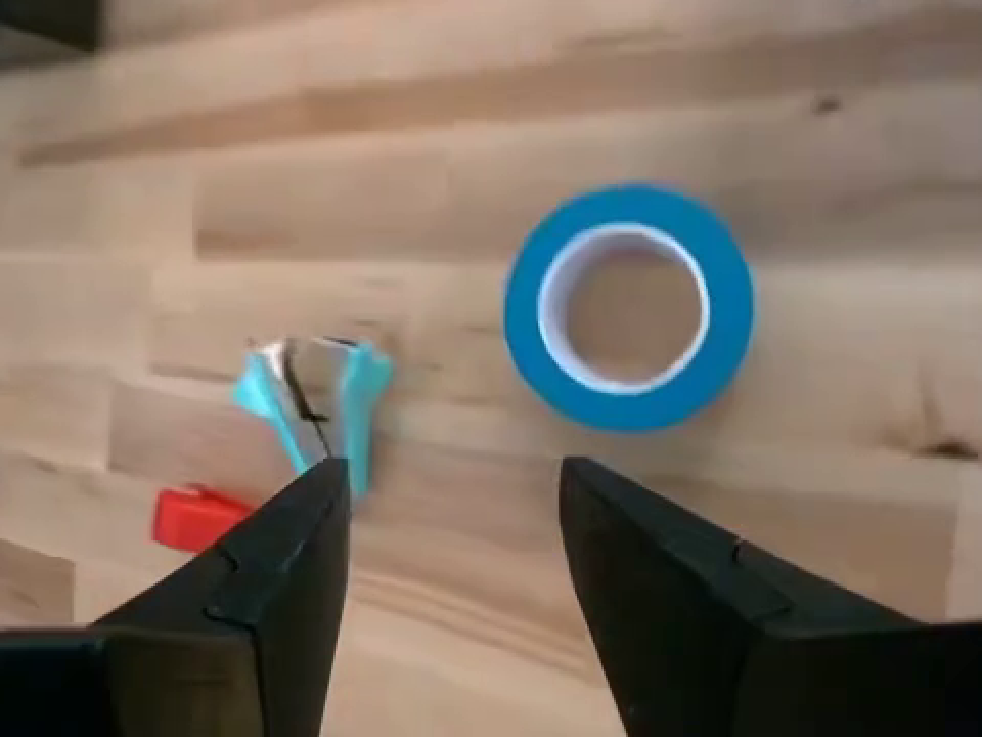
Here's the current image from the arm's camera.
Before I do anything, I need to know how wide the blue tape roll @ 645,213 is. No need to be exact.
0.06 m.
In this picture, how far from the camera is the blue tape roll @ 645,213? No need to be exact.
0.16 m.
